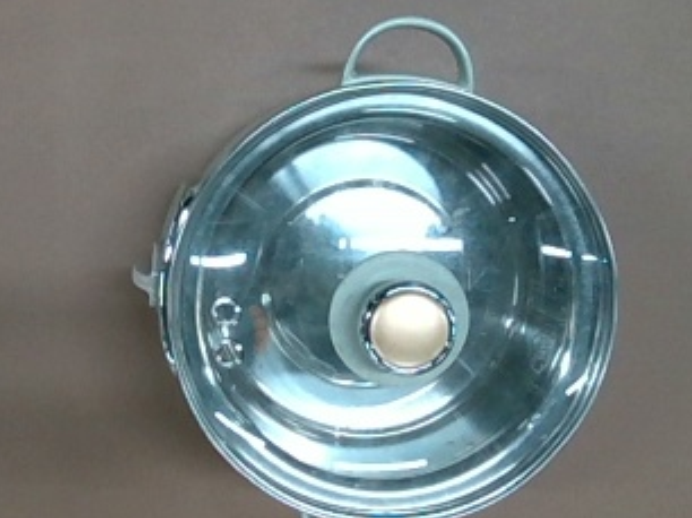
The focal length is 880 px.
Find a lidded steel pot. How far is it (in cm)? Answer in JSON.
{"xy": [390, 308], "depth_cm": 42.9}
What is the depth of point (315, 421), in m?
0.558
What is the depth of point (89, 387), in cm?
60.7
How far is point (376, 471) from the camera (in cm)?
52.0
